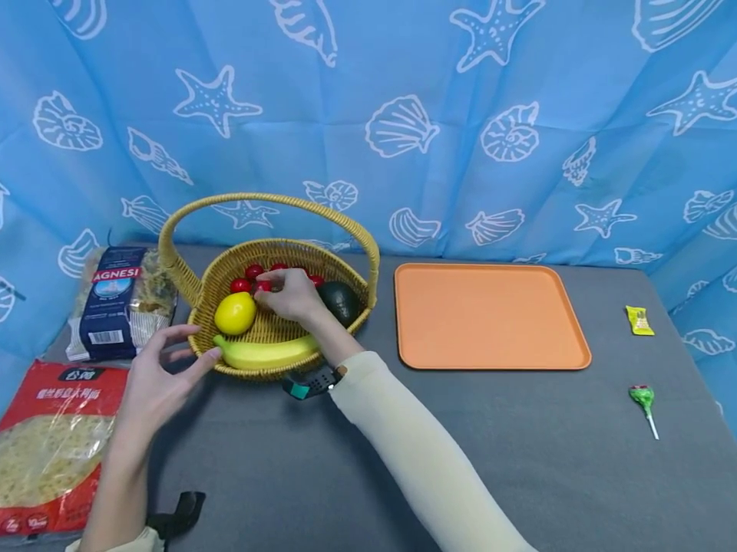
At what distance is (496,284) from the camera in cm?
63.3

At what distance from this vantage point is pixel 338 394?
0.41 metres

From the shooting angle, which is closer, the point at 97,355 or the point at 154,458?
the point at 154,458

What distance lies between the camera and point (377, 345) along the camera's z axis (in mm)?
574

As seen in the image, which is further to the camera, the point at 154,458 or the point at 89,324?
the point at 89,324

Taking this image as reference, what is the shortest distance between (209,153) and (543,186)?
498mm

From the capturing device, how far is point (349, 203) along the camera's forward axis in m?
0.60

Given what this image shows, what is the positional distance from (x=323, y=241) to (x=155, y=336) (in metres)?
0.32

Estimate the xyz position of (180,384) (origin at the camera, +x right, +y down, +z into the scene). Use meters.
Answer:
(-0.211, 0.136, 0.418)

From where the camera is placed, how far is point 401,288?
2.071 feet

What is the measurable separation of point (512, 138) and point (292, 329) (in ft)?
1.43

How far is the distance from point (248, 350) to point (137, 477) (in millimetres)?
197

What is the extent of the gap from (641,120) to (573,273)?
0.32 m

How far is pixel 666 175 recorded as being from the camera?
1.706 feet

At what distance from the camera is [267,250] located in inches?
24.87

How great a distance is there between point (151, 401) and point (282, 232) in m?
0.38

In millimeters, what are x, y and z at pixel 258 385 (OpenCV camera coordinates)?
(-158, 176, 531)

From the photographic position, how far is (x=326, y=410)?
20.23 inches

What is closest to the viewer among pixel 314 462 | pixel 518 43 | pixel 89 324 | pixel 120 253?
pixel 518 43

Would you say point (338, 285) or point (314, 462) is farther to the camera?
point (338, 285)

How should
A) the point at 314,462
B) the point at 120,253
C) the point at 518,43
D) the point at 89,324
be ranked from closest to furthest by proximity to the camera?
the point at 518,43 → the point at 314,462 → the point at 89,324 → the point at 120,253

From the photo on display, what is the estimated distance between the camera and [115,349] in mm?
541

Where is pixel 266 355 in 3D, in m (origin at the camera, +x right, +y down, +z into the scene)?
(-0.144, 0.126, 0.524)
